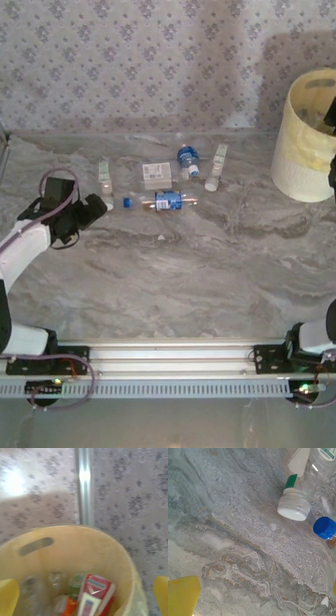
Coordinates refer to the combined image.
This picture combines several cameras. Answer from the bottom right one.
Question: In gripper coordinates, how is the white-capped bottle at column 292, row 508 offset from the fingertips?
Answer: 3.1 cm to the right, 2.7 cm up and 9.0 cm forward

